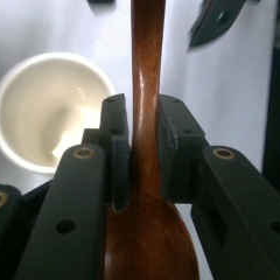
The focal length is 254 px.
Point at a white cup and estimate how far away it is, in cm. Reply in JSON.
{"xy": [45, 111], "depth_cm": 16.6}
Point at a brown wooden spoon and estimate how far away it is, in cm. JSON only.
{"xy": [146, 70], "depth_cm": 9.8}
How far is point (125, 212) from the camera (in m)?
0.093
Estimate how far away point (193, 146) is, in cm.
8.3
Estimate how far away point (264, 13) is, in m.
0.220
